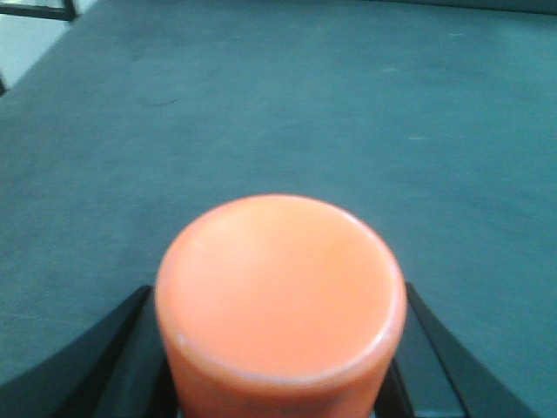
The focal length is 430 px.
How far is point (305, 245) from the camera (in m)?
0.087
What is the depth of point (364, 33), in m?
0.558
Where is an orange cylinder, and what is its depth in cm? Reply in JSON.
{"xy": [281, 296], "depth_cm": 7.7}
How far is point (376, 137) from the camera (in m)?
0.409
